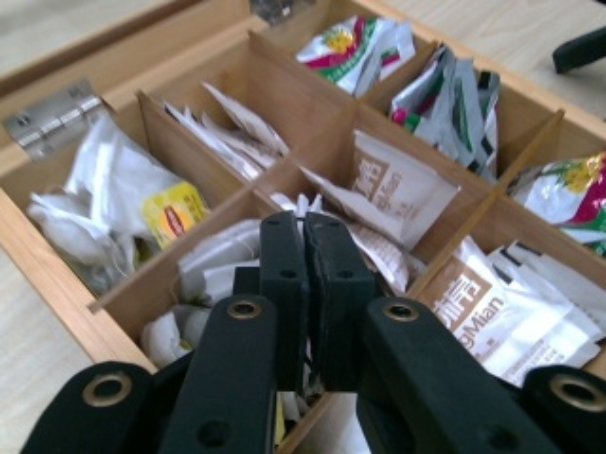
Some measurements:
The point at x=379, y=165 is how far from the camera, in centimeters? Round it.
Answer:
About 19 centimeters.
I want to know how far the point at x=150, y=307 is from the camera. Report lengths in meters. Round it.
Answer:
About 0.14 meters.
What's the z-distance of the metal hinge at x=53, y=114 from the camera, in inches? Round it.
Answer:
About 6 inches.
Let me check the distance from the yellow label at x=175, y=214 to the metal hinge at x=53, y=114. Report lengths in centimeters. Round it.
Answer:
About 7 centimeters.
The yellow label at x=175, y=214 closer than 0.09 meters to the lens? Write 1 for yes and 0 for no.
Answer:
0
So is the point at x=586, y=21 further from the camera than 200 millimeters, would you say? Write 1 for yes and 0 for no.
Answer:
1
